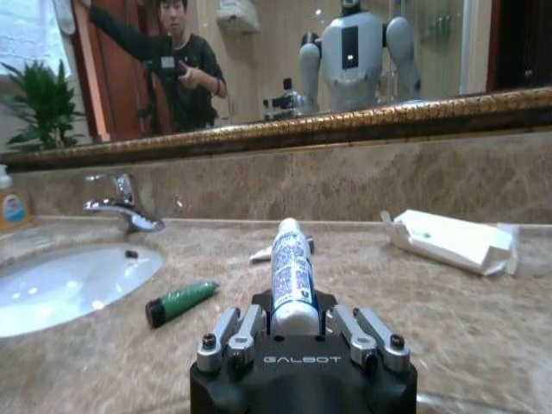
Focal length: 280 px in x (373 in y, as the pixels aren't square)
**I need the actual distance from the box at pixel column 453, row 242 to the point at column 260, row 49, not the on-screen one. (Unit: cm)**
Approximately 306.7 centimeters.

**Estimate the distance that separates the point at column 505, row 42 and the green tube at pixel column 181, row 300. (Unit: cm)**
Approximately 166.2 centimeters.

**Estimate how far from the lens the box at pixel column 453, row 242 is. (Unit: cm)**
Approximately 40.9 centimeters.

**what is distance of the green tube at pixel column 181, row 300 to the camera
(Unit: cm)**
Approximately 38.1 centimeters.

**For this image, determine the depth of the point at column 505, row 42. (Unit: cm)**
Approximately 130.6 centimeters.

